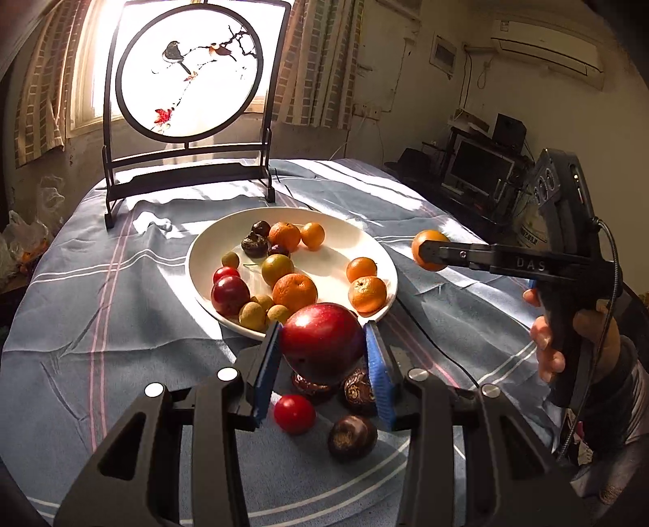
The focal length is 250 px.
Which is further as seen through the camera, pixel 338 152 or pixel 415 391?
pixel 338 152

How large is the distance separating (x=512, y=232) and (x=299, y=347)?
1.566m

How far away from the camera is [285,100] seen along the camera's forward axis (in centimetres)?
92.1

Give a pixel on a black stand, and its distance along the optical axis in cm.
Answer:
[188, 77], 31.6 cm

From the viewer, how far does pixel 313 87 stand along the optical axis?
2.932 ft

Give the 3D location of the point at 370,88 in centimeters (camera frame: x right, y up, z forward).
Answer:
(27.4, 101.4, 114.6)

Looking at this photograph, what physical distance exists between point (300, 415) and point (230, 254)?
7.99 inches

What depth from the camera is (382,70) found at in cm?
108.6

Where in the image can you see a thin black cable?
(438, 348)

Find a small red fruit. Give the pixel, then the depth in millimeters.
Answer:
(293,413), 157 millimeters

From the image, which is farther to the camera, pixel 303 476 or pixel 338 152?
pixel 338 152

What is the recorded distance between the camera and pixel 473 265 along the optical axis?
15.7cm

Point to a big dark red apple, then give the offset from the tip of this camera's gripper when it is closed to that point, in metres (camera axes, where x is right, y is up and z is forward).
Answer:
(322, 338), offset (0.000, 0.003, -0.025)

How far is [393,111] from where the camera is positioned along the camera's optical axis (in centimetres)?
128.2

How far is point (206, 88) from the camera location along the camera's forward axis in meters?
0.356

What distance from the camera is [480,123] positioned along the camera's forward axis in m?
1.172

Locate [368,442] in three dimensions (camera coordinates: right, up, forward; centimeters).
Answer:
(3.3, -12.6, 14.3)

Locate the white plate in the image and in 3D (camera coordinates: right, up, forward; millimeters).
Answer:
(365,239), at (64, 40, 368)

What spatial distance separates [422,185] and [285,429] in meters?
1.282

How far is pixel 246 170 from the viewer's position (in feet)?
1.652

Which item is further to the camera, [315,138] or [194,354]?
[315,138]

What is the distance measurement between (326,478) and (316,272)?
24.2cm

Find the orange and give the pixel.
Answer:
(430,236)
